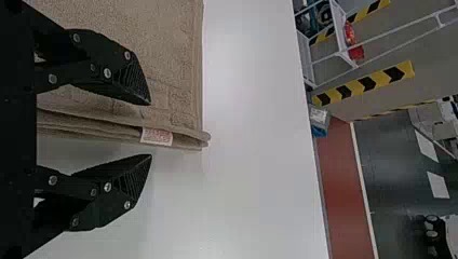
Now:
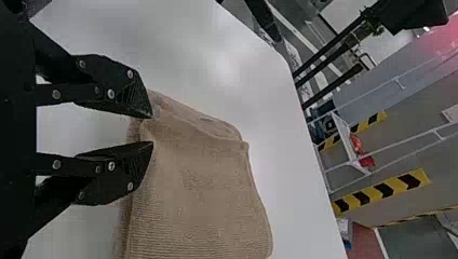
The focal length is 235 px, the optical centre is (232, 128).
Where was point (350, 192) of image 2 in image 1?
[334, 86]
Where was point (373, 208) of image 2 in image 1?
[352, 102]
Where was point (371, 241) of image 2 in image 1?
[345, 133]
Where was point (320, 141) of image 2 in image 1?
[312, 34]
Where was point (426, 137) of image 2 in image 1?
[425, 23]
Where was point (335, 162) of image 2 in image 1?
[324, 54]
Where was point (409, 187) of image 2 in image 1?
[392, 80]
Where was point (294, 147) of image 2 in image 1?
out of view
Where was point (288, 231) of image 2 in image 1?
[245, 65]
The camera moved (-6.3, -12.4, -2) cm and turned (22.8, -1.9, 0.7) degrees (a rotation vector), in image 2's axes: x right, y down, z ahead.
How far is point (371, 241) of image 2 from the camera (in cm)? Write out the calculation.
In image 1: (345, 133)
Lens distortion: small
With the camera's turn undone = (345, 133) rotated by (-22.8, 1.9, -0.7) degrees = (367, 232)
Disparity in y = 232 - 241 = -9 px, too small to triangulate
Estimated depth ~ 239.7 cm
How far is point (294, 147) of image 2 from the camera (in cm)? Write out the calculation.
In image 1: out of view, so can't triangulate
Estimated depth ~ 56.6 cm
